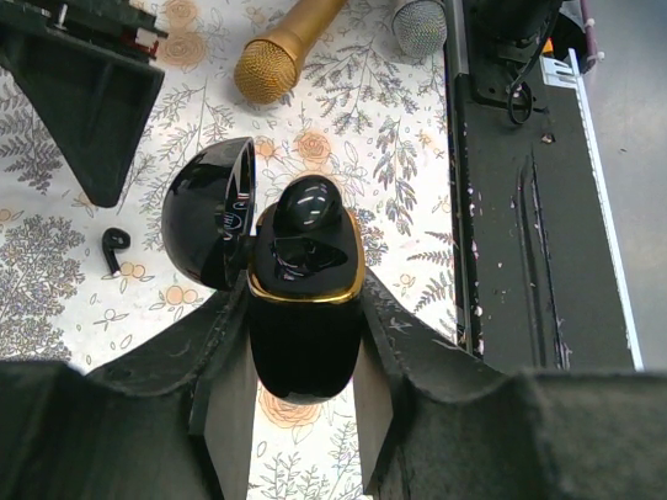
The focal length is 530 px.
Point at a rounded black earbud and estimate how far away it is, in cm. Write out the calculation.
Location: (116, 240)
Endpoints: (116, 228), (116, 275)
Size in the image = 275 - 228 = 47 px
Real size ≈ 3.1 cm
Distance = focal length × real size / size in the image = 530 × 3.1 / 47 = 35.0 cm
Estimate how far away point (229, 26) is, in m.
0.460
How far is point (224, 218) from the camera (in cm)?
9.5
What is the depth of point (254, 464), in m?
0.312
